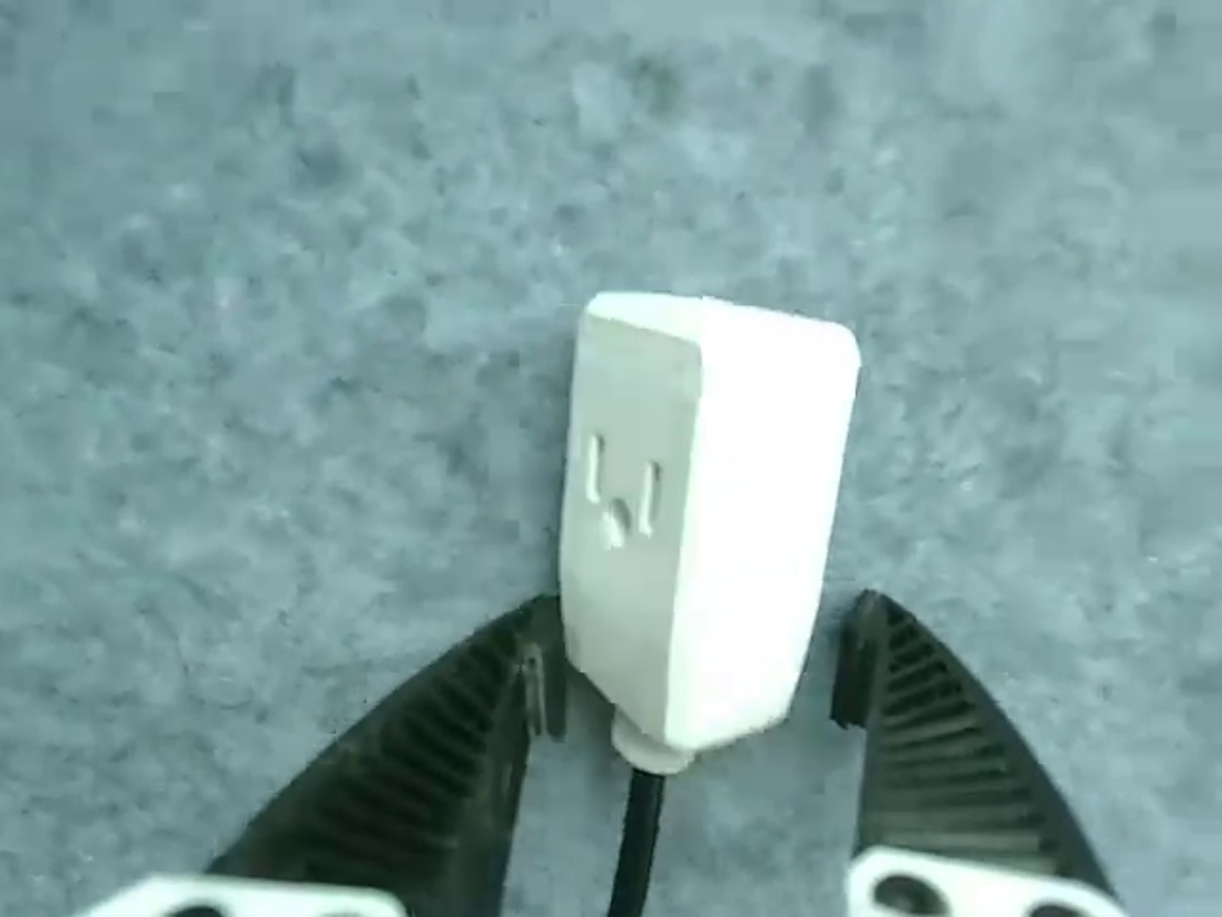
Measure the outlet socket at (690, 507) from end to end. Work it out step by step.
Real span ≈ 5.9 cm
Edge pixels: (646, 768), (726, 303)
Apparent span = √((726 − 646)² + (768 − 303)²) = 472 px
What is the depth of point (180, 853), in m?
0.13
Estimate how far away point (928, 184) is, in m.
0.11
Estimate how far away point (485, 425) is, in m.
0.12
